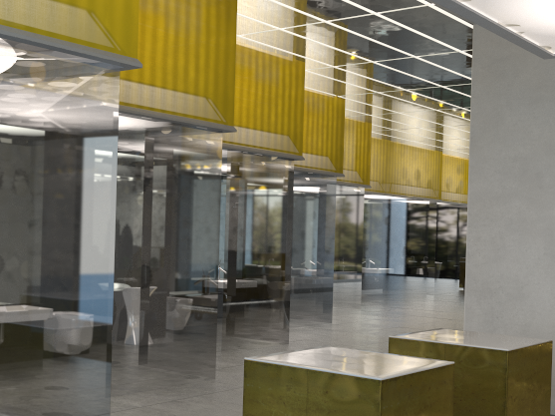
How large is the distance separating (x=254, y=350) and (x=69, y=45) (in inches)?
416

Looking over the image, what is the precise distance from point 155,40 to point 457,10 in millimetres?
5420

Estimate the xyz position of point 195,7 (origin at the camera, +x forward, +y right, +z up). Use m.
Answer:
(12.69, -1.19, 2.94)

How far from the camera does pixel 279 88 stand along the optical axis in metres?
17.7

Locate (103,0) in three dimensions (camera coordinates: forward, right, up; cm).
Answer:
(783, -159, 193)

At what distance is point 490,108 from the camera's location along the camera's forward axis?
43.1 ft

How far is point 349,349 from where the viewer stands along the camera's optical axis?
8.90 m

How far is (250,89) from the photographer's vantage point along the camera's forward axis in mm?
16837

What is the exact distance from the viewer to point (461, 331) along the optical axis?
37.3ft

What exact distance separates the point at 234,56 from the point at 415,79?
26.6 feet

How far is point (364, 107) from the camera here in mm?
25072

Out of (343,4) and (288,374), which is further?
(343,4)

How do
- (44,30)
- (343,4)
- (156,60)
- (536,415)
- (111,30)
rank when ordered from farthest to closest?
(343,4), (156,60), (536,415), (111,30), (44,30)

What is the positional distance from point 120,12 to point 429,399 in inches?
177

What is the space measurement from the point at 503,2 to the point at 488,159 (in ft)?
19.5

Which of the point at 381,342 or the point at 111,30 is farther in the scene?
the point at 381,342

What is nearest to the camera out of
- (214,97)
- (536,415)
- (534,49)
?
(534,49)

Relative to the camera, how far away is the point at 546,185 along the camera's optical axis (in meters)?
12.7

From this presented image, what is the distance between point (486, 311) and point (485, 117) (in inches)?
108

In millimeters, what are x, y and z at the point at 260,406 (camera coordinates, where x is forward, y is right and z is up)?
(7737, -165, -1767)

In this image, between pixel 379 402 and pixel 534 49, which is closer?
pixel 379 402

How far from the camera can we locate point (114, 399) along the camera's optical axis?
36.6 feet

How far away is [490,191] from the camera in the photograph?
13.1m
